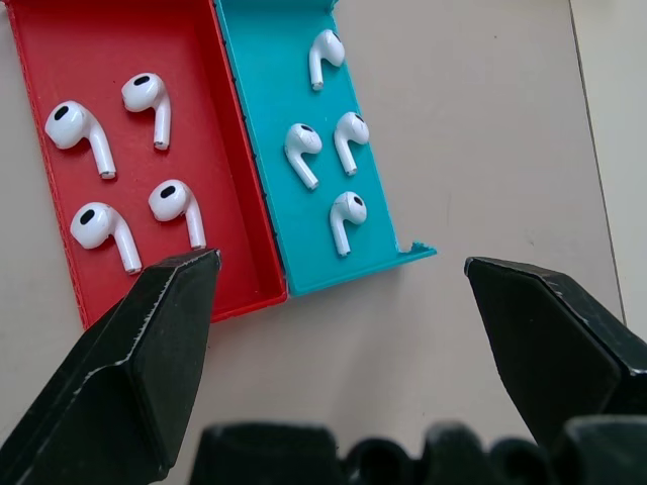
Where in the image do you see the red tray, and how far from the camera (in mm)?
(61,41), 157 mm

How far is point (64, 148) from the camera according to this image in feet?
0.483

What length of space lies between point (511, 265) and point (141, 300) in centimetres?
7.6

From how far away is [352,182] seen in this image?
0.646 ft

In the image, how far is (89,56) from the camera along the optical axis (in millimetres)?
160

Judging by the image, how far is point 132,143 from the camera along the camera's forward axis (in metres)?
0.161

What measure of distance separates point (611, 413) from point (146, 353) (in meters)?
0.071

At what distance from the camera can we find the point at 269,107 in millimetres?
188

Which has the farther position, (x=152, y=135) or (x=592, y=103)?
(x=592, y=103)

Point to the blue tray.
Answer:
(265, 121)

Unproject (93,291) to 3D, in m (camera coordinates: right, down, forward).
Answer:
(-0.083, 0.018, 0.147)

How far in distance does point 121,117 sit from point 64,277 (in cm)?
6.7

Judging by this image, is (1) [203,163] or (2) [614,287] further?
(2) [614,287]

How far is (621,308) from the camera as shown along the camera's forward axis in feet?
0.847

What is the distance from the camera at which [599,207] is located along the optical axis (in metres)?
0.271

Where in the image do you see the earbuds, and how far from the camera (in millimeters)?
[304,139], 181 millimeters

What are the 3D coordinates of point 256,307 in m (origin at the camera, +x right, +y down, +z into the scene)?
(-0.022, 0.023, 0.142)

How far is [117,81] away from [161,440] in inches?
5.90

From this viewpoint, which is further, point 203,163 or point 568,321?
point 203,163

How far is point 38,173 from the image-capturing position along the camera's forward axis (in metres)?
0.150
